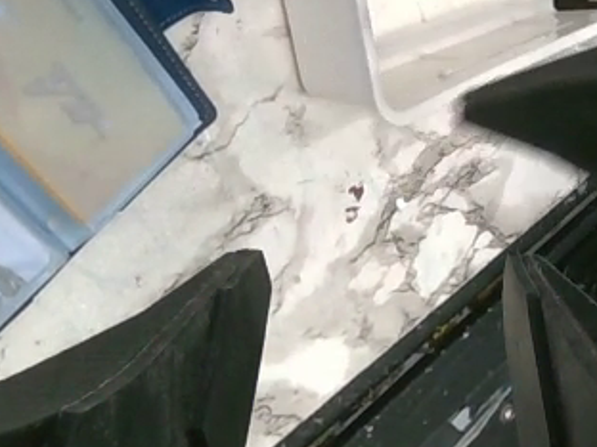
Operator: Would you say point (110, 132) is behind point (448, 232), depth-wise, from the camera's view? Reply YES or NO.
Robot: NO
Operator: depth from camera for point (35, 440)
Robot: roughly 68 mm
Operator: how far between point (77, 432) and point (35, 440)
Robot: roughly 7 mm
Operator: Range to point (77, 432)?
Robot: roughly 75 mm
Operator: What depth would a depth sensor at the camera report for point (408, 100)?
Robot: roughly 336 mm
Operator: Point (448, 232) is how far from point (408, 100)?
Robot: roughly 122 mm
Operator: Q: distance between point (85, 354) and point (439, 331)?
Robot: roughly 366 mm
